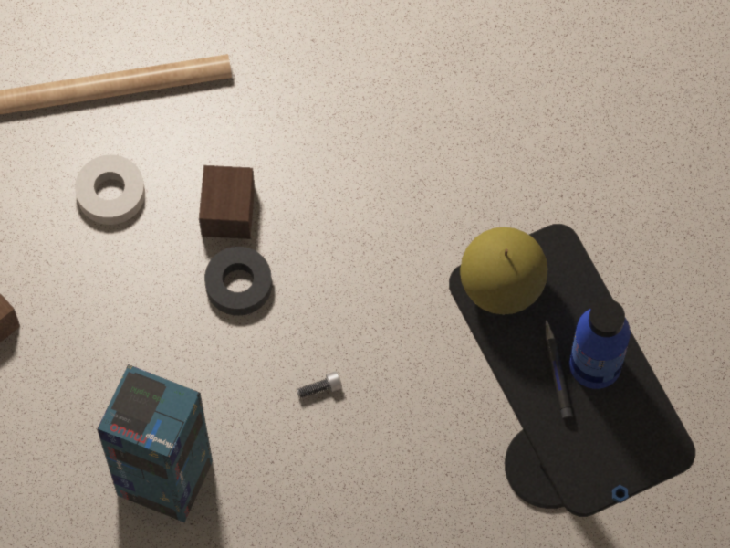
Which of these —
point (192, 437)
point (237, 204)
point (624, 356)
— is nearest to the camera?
point (624, 356)

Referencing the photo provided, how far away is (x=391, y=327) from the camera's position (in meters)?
2.524

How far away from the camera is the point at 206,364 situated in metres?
2.509

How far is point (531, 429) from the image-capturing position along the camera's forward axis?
218.3 cm

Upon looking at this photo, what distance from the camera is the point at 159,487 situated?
2.364 m

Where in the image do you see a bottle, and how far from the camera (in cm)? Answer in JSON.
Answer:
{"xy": [599, 344], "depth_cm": 211.4}

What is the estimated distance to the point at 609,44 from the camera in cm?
264.8

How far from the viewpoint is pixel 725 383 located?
8.205ft

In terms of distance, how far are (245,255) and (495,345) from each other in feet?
1.336

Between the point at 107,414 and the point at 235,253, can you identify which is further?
the point at 235,253

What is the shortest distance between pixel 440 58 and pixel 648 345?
0.384 metres

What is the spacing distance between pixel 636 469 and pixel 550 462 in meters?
0.075

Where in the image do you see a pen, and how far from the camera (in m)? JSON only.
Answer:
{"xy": [557, 374], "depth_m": 2.192}

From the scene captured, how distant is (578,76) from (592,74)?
1.6 cm

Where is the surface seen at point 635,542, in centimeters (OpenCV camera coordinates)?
(26.4, 26.1, 243.8)

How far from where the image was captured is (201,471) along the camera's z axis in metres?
2.430

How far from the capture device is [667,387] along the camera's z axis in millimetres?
2499

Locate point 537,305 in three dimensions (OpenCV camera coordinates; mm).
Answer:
(153, 28, 2228)

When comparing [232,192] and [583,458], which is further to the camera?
[232,192]
